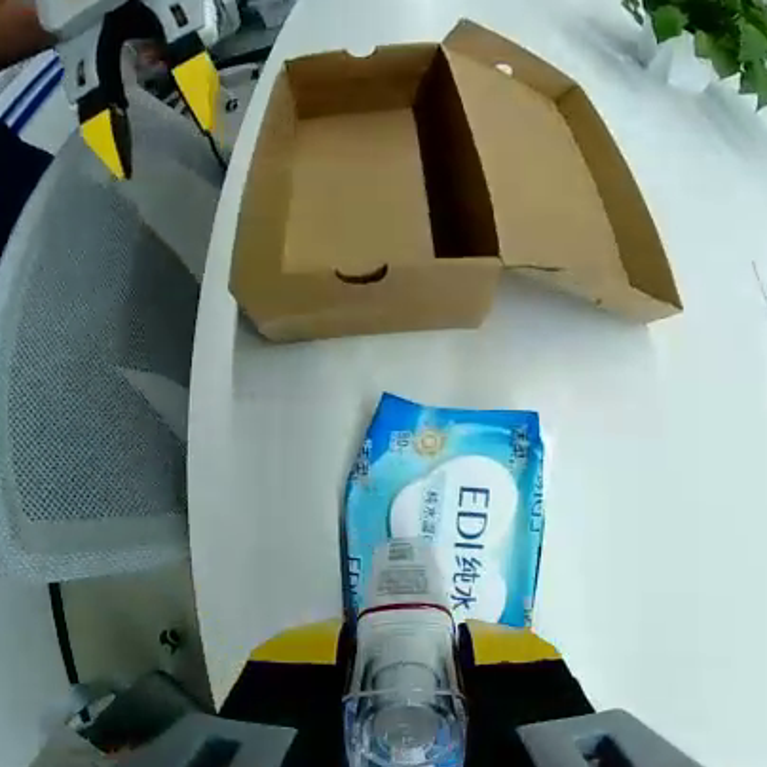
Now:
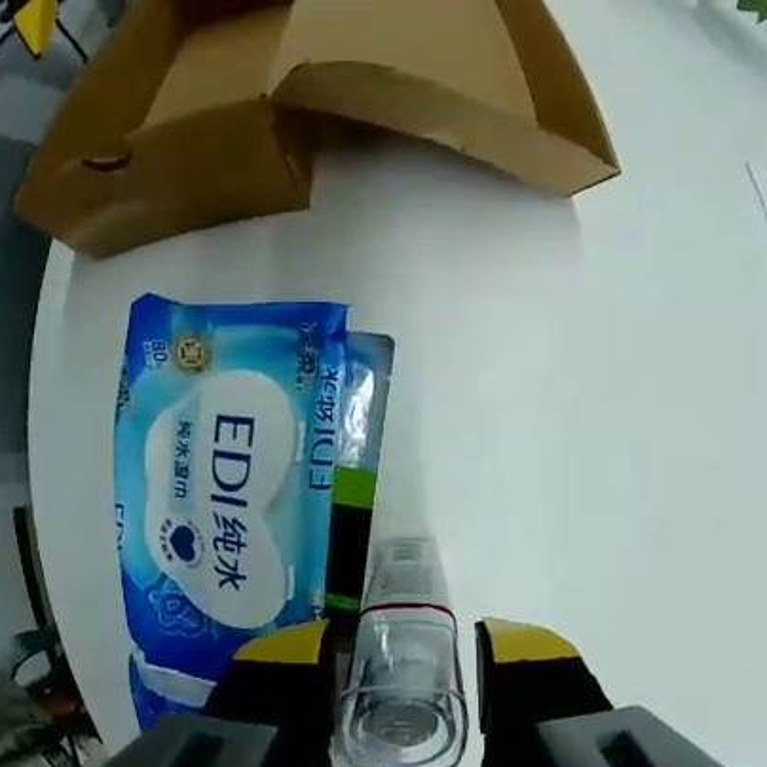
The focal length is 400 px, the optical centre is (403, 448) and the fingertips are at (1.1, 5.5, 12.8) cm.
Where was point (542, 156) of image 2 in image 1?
[645, 309]
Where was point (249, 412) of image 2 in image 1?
[485, 485]
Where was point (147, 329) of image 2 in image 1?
[393, 422]
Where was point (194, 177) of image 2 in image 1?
[416, 301]
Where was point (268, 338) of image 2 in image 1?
[490, 434]
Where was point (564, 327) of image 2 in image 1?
[649, 418]
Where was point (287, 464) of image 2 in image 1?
[510, 518]
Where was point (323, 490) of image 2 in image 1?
[535, 533]
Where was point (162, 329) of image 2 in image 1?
[406, 423]
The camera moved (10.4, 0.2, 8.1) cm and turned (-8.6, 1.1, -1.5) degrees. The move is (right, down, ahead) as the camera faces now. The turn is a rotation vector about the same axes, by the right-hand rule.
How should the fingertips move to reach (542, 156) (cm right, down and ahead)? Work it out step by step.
In image 1: (645, 309)
Lens distortion: too large to triangulate
Depth by eye ≈ 13.4 cm
Right of the camera ≈ 6.1 cm
Down from the camera ≈ -12.9 cm
From the fingertips = (right, down, depth) − fingertips = (6.1, -12.9, 13.4) − (1.1, 5.5, 12.8) = (5.0, -18.4, 0.6) cm
Is that point where the fingertips would close? no
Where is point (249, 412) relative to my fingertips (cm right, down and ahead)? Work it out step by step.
In image 1: (485, 485)
Lens distortion: small
With the camera's turn undone = (485, 485) rotated by (8.6, -1.1, 1.5) degrees = (477, 427)
Disparity in x = 477 − 249 = 228 px
Pixels from centre = 477 − 403 = 74 px
Depth = (focal length × move right − pixels from centre × move ahead) ÷ disparity = (400 × 10.4 − 74 × 8.1) ÷ 228 = (4160 − 599.4) ÷ 228 = 3560.6 ÷ 228 = 15.6 cm
Right of the camera ≈ -6.4 cm
Down from the camera ≈ -1.5 cm
From the fingertips = (right, down, depth) − fingertips = (-6.4, -1.5, 15.6) − (1.1, 5.5, 12.8) = (-7.5, -7.0, 2.8) cm
Is that point where the fingertips would close? no
